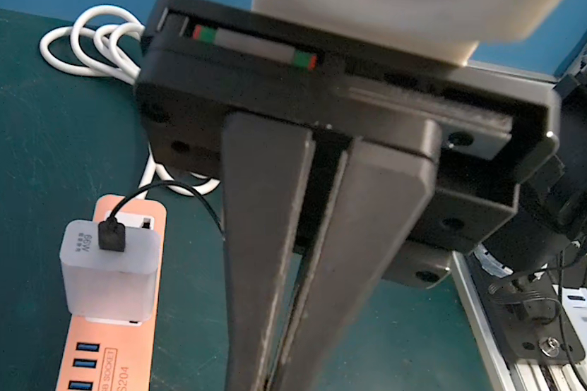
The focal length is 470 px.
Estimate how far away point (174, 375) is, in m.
0.296
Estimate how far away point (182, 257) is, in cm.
34.4
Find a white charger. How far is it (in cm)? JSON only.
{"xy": [109, 272], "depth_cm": 24.9}
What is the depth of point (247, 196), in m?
0.114
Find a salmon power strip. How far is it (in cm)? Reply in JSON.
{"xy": [99, 370], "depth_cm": 26.4}
